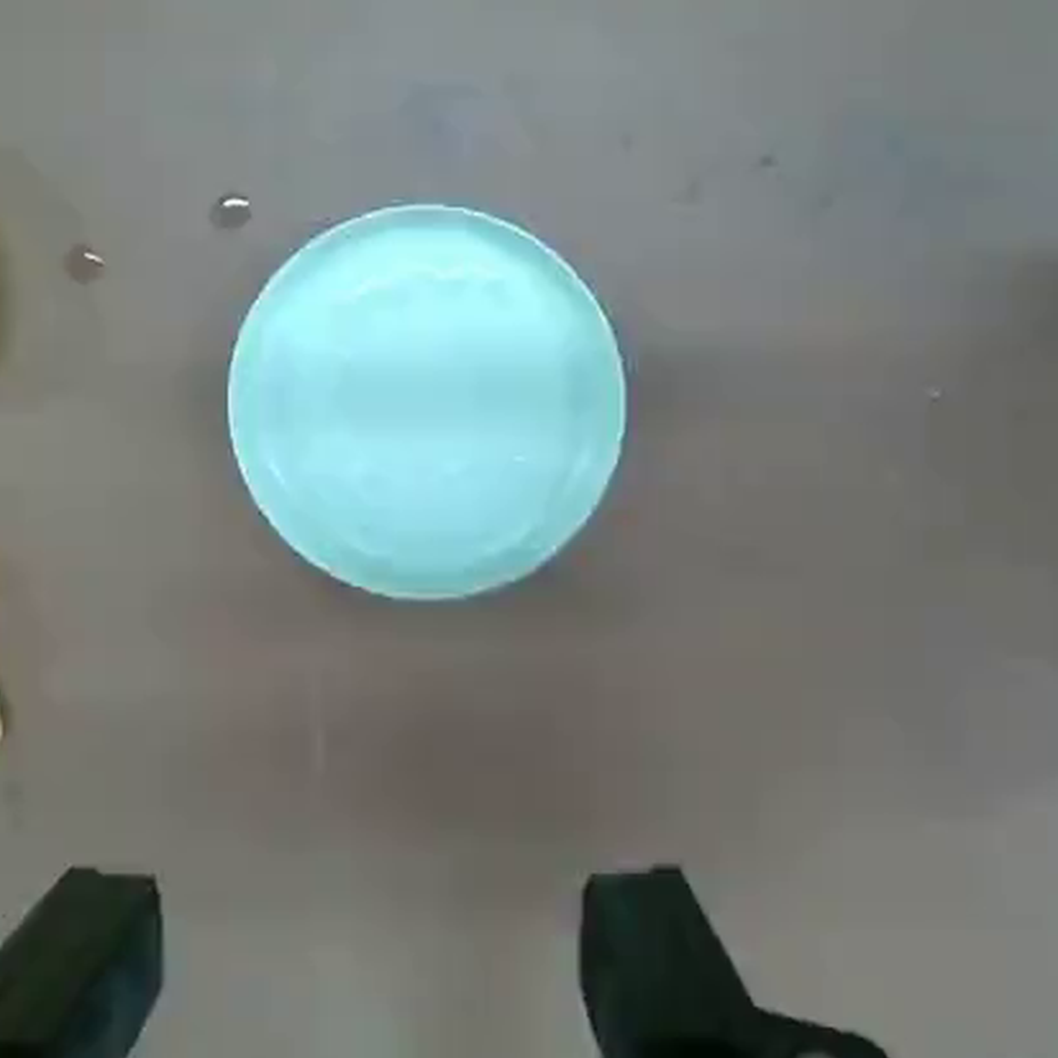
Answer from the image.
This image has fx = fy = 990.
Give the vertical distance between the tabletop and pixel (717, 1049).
40.3 cm
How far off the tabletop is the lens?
47.7 cm
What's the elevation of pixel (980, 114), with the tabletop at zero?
0.0 cm
